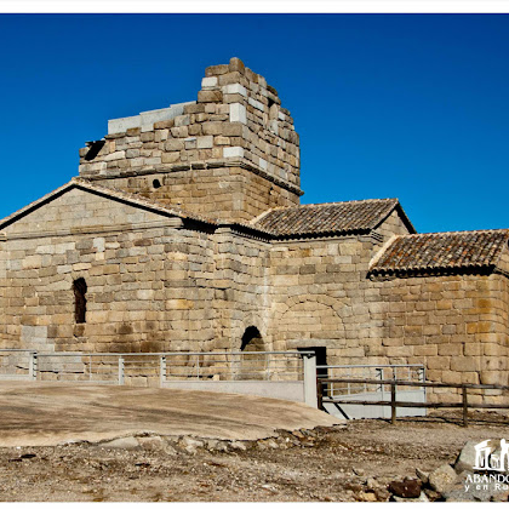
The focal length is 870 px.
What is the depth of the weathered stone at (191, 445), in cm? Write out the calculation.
Edges: (182, 438), (198, 450)
True size: about 31.0 cm
Size in the image = sqrt((198 - 182)^2 + (450 - 438)^2) = 20 px
Depth = focal length * true size / size in the image = 870 * 31.0 / 20 = 1348.5 cm
